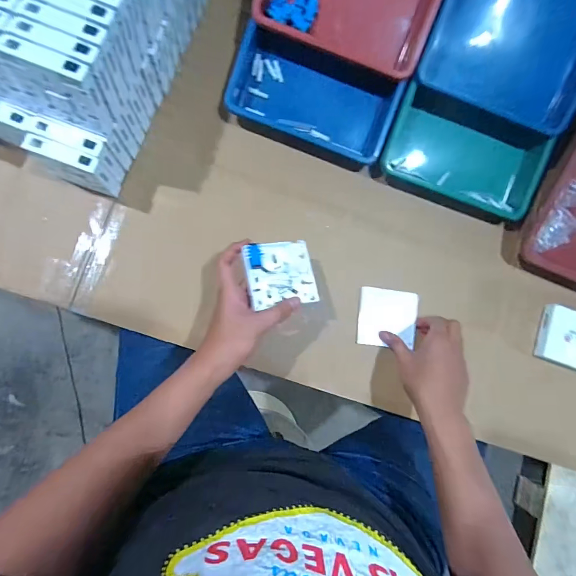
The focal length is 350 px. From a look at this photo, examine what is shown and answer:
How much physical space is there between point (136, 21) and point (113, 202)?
8.81 inches

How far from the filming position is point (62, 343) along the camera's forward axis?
1.138m

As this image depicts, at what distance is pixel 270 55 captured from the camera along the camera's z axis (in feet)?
1.710

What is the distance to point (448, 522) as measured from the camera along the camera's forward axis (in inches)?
14.86

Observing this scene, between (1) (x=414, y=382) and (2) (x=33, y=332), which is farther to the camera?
(2) (x=33, y=332)

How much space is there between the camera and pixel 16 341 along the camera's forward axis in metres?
1.123

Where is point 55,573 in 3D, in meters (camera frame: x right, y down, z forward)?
(-0.195, 0.240, 0.294)

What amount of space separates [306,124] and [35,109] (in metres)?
0.350

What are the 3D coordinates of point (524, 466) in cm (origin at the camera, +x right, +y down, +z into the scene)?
(85.2, 64.6, 126.2)

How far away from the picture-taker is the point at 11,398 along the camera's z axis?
3.663ft

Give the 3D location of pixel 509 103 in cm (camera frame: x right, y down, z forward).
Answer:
(35.4, -29.5, 55.9)

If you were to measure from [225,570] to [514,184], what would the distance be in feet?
2.035

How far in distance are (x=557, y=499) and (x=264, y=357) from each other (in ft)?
4.237

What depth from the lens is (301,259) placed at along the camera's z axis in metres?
0.472

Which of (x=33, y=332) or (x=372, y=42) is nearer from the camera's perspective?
(x=372, y=42)

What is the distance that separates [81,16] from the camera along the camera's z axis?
348mm

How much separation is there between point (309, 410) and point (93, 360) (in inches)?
29.12

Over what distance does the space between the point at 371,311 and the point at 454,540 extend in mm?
285

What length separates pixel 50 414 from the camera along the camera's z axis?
1133 mm

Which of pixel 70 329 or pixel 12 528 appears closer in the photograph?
pixel 12 528

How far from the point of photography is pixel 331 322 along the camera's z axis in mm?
516

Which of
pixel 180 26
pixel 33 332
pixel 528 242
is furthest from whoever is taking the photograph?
pixel 33 332

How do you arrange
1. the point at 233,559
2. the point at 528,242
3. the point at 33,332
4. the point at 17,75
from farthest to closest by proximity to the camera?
1. the point at 33,332
2. the point at 528,242
3. the point at 17,75
4. the point at 233,559
